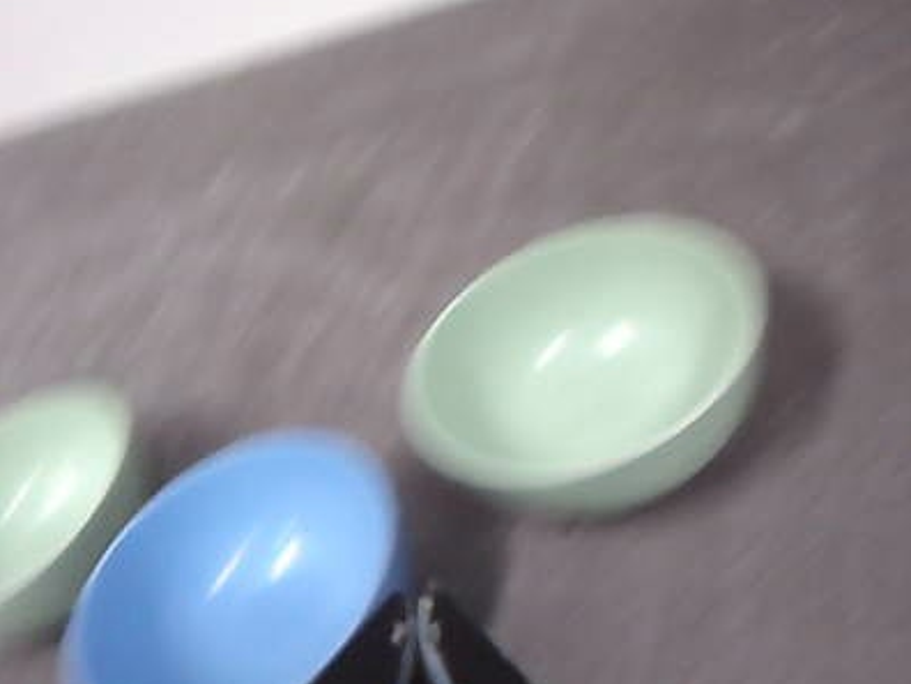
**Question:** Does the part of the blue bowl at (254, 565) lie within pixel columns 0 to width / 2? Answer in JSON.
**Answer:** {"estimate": "yes"}

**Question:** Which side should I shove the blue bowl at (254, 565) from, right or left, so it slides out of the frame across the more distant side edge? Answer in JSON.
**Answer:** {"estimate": "left"}

